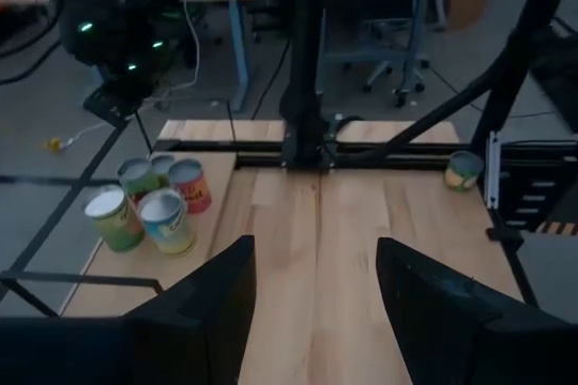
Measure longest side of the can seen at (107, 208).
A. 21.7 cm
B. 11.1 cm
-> B. 11.1 cm
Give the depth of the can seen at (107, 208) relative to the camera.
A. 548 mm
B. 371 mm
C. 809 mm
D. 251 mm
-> A. 548 mm
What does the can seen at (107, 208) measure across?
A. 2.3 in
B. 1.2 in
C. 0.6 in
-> A. 2.3 in
